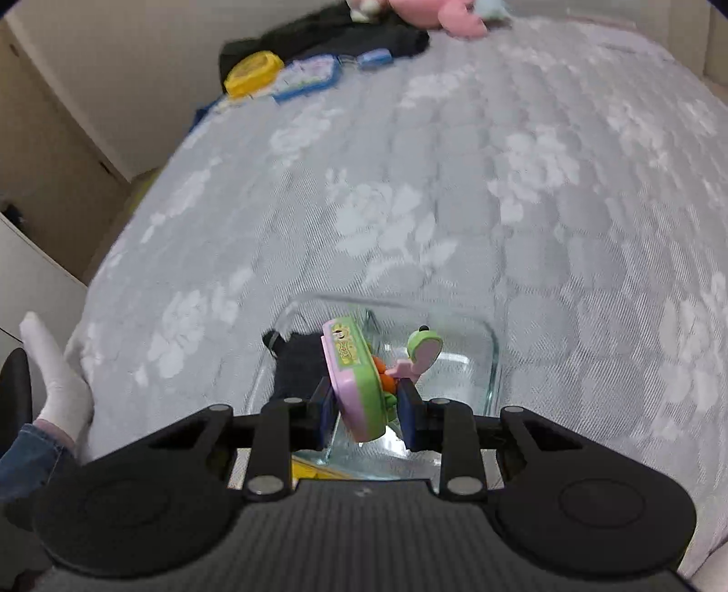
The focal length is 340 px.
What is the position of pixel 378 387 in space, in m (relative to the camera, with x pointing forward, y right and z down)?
(0.131, 0.005, 0.031)

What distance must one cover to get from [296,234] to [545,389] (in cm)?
32.1

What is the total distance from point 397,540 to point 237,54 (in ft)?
3.86

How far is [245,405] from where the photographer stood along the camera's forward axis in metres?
0.31

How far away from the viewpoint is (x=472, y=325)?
0.956 feet

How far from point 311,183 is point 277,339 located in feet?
0.88

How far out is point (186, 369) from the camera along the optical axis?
1.154 feet

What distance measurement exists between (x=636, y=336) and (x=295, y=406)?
11.96 inches

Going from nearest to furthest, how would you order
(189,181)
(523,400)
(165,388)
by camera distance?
(523,400), (165,388), (189,181)

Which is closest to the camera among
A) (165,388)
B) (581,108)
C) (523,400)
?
(523,400)

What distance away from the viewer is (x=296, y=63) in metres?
0.64

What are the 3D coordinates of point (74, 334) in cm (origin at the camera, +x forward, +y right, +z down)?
(46.4, -54.8, 4.8)

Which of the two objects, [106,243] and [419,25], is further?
[106,243]

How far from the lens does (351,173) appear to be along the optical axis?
43.4cm

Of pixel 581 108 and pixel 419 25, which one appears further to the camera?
pixel 419 25

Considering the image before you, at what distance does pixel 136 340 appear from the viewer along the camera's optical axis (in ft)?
1.31

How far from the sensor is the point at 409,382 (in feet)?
0.44

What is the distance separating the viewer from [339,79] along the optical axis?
606 millimetres

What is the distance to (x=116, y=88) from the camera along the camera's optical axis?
1.17 metres

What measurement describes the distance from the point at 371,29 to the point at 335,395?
864mm

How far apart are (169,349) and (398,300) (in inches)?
11.25

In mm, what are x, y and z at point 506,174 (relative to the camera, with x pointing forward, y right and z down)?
(365, 173, -164)

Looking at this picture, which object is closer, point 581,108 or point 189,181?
point 581,108
